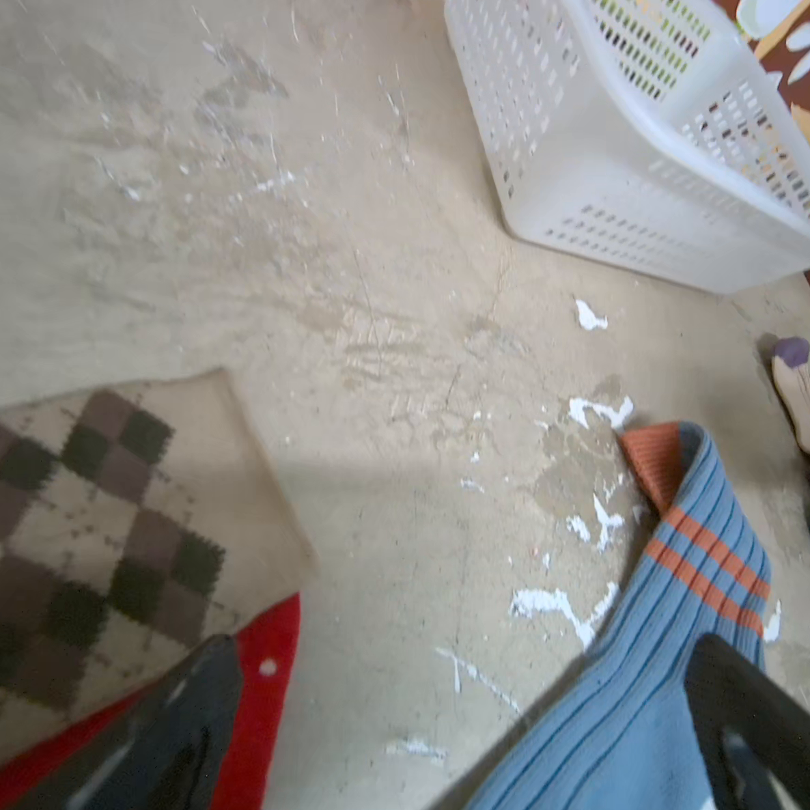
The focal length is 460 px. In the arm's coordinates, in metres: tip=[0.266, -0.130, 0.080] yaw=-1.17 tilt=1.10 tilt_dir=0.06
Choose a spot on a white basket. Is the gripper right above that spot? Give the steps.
White basket: pixel (640, 192)
Spot straight below the gripper: (347, 673)
Offset right in the image: about 0.097 m
Offset up in the image: about 0.200 m
Image right, in the arm's axes = (cos(yaw), sin(yaw)) = (cos(-1.17), sin(-1.17)) = (0.390, -0.921)
Image up, in the arm's axes = (-sin(yaw), cos(yaw)) = (0.921, 0.390)
Move = offset right * image right + offset up * image up = 0.097 * (0.390, -0.921) + 0.200 * (0.921, 0.390) = (0.222, -0.011) m
Goal = tip + move = (0.266, -0.130) + (0.222, -0.011) = (0.488, -0.141) m
Length of the move = sqrt(0.222^2 + (-0.011)^2) = 0.222 m
Lined up (within 0.02 m)? 0.222 >= 0.02, so no
